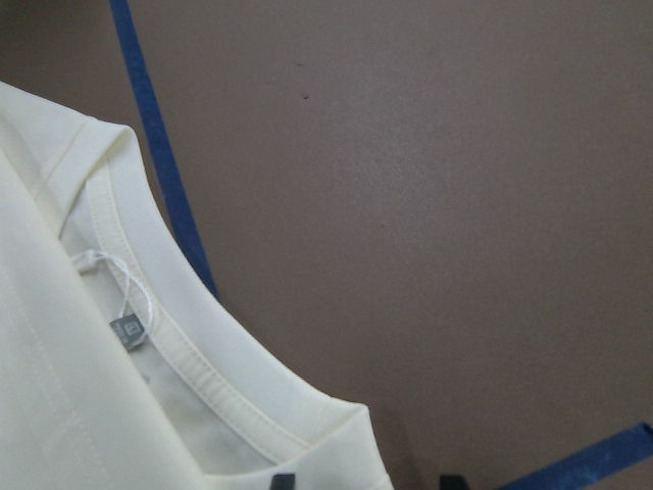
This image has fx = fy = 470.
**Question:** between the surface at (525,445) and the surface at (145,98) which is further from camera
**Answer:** The surface at (145,98)

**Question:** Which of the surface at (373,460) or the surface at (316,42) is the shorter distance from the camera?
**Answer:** The surface at (373,460)

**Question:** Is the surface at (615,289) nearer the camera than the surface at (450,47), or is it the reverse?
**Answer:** The surface at (615,289)

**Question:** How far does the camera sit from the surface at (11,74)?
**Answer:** ~260 millimetres

